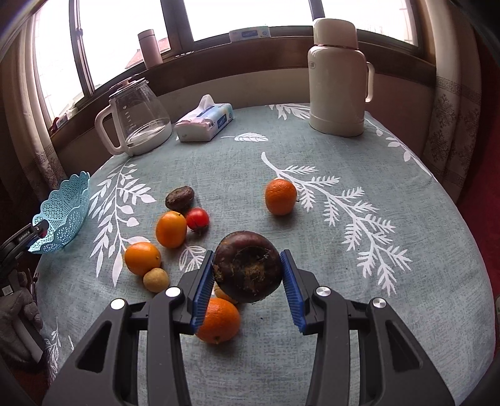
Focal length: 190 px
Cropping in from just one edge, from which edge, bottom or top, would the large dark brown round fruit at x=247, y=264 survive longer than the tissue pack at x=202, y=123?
top
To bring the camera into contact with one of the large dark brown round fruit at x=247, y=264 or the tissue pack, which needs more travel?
the tissue pack
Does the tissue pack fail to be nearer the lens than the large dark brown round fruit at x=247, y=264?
yes
